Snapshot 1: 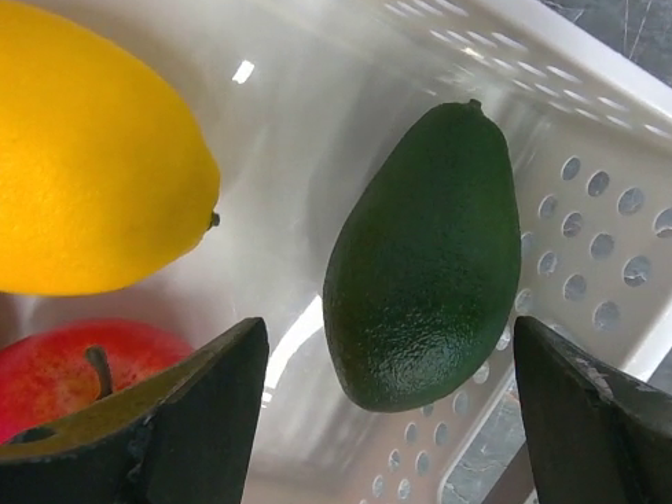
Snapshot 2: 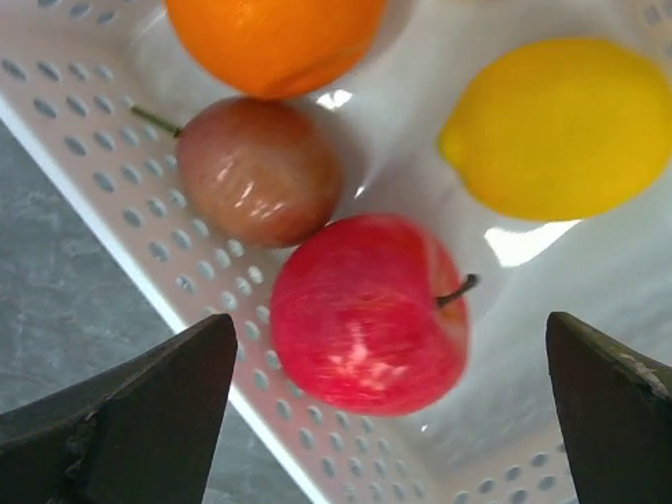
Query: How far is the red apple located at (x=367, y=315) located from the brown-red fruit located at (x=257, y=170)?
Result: Around 6.5 centimetres
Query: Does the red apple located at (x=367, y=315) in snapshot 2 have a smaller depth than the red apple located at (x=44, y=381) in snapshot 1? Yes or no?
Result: No
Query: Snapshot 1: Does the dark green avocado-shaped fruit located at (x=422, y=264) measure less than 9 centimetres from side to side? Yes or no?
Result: Yes
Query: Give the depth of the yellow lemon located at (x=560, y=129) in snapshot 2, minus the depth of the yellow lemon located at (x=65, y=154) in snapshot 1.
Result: 7.7 centimetres
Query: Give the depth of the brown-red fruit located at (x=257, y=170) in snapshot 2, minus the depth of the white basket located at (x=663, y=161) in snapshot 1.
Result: 5.0 centimetres
